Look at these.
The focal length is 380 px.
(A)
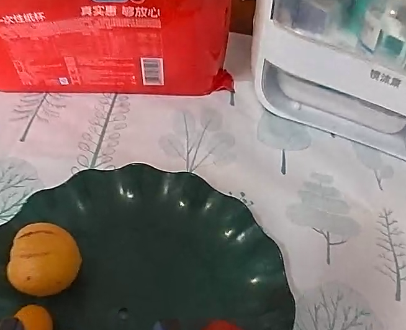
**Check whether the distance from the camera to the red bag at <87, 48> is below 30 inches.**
yes

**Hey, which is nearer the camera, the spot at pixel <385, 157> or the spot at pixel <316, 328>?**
the spot at pixel <316, 328>

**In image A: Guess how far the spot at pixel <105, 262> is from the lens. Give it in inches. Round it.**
11 inches

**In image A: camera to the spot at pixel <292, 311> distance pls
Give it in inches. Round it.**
10 inches

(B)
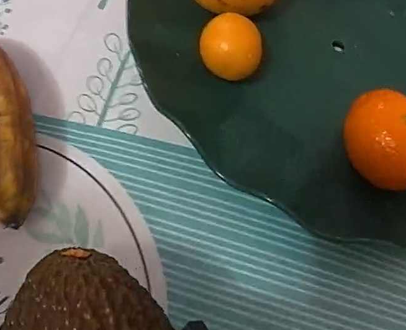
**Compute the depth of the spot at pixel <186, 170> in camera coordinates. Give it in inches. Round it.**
7 inches

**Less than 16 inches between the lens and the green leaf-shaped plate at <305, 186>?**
yes

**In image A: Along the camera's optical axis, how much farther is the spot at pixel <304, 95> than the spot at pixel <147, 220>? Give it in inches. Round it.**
4 inches

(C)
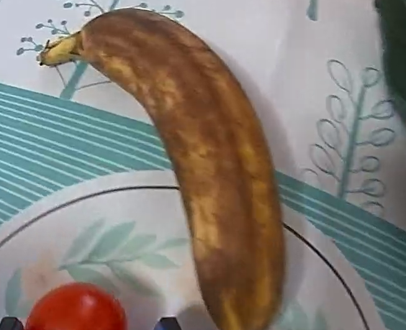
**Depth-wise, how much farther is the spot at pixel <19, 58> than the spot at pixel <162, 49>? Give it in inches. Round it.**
2 inches

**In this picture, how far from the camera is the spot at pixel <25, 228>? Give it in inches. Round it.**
6 inches

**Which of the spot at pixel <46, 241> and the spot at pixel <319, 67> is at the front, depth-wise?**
the spot at pixel <46, 241>

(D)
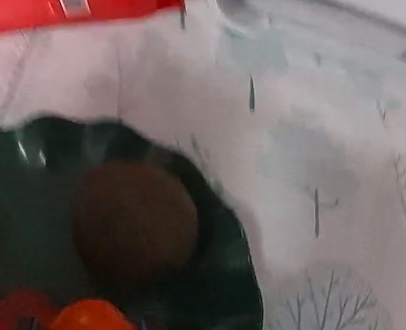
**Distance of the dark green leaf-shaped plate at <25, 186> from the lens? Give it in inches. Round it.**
9 inches

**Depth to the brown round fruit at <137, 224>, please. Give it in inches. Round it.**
6 inches

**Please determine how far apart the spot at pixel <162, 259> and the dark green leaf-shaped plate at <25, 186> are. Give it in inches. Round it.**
4 inches

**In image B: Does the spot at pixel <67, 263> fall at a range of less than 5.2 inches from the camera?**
yes

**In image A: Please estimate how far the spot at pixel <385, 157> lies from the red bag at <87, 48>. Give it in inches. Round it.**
14 inches

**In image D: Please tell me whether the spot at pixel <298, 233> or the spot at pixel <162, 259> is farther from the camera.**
the spot at pixel <298, 233>

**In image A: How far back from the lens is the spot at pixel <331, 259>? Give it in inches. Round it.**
12 inches

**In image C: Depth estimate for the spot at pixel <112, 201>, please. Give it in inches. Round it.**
6 inches

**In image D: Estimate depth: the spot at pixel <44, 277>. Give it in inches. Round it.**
8 inches

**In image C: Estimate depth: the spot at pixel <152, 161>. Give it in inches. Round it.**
6 inches

